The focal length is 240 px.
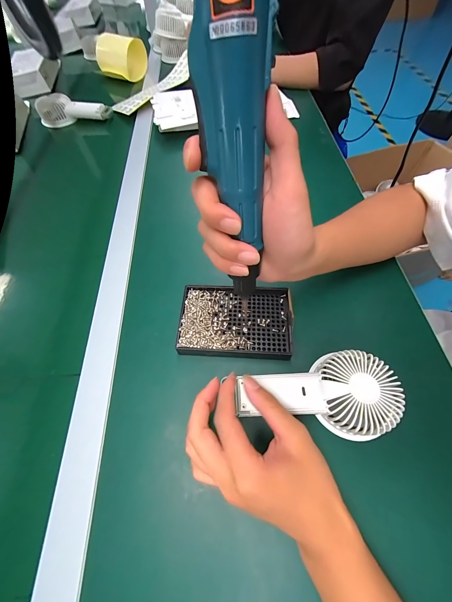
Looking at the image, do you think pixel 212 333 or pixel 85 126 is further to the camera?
pixel 85 126

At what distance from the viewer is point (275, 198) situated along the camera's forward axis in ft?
0.55

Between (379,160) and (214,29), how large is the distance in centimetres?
117.9

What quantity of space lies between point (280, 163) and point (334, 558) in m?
0.28

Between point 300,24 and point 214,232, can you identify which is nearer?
point 214,232

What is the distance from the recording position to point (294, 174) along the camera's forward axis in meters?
0.16

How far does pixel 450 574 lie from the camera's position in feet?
0.66

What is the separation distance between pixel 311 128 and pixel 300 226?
489 millimetres

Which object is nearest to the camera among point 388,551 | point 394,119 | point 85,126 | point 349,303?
point 388,551

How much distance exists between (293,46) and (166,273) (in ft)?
3.15

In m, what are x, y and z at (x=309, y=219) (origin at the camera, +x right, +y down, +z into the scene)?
(0.059, -0.058, 0.169)

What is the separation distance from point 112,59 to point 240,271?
847mm

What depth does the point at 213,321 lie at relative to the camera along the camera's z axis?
30.0cm

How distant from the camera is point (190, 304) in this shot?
307 mm

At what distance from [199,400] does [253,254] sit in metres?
0.14

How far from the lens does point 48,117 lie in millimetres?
569

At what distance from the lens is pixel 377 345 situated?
291 millimetres

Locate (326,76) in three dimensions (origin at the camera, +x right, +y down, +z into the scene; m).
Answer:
(0.244, -0.547, 0.577)

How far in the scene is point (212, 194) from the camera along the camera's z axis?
16.8cm

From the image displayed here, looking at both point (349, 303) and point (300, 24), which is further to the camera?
point (300, 24)

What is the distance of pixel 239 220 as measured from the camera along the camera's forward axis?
16.5cm

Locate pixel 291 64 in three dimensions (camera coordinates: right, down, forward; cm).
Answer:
(15.8, -56.9, 57.0)

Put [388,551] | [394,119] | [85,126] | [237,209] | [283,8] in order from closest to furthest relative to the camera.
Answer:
[237,209] → [388,551] → [85,126] → [283,8] → [394,119]
